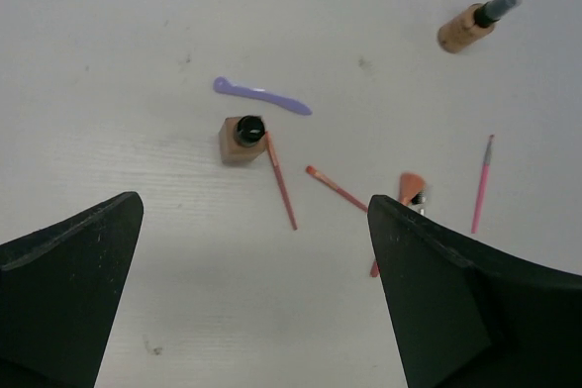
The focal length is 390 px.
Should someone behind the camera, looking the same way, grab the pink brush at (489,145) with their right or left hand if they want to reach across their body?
Left
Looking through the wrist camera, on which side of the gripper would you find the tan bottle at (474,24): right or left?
Right
